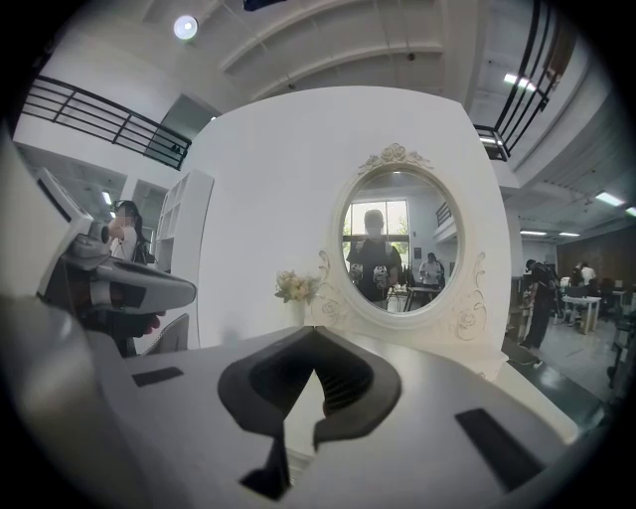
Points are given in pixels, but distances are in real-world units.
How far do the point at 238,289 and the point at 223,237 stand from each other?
0.41 m

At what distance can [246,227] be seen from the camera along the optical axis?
0.86 m

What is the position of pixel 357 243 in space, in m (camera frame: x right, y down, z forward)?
(0.155, -0.033, 0.581)

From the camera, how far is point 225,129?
136.5 cm

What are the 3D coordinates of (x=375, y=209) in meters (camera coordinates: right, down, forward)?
(0.229, -0.169, 0.570)

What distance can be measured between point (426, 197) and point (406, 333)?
51.8 centimetres

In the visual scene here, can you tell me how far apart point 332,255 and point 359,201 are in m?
0.26

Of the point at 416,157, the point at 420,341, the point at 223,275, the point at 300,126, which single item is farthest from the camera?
the point at 223,275

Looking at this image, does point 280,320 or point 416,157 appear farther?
point 280,320

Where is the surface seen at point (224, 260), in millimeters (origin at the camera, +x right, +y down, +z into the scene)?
(-653, 67, 946)

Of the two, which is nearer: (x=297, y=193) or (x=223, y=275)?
(x=297, y=193)

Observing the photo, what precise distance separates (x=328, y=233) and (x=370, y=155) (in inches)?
15.56

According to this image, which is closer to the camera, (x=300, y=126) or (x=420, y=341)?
(x=420, y=341)

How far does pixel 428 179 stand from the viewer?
0.49 meters

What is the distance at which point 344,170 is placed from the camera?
62.7cm

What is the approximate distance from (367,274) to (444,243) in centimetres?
32.2

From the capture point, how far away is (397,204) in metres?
0.54

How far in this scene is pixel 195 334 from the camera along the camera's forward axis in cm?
102.8

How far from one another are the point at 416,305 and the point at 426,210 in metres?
0.36

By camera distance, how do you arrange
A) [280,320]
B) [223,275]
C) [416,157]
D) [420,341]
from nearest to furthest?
[420,341], [416,157], [280,320], [223,275]

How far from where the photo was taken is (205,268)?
105.9 cm

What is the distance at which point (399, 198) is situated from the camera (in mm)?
540

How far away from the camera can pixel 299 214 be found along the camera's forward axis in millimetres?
700
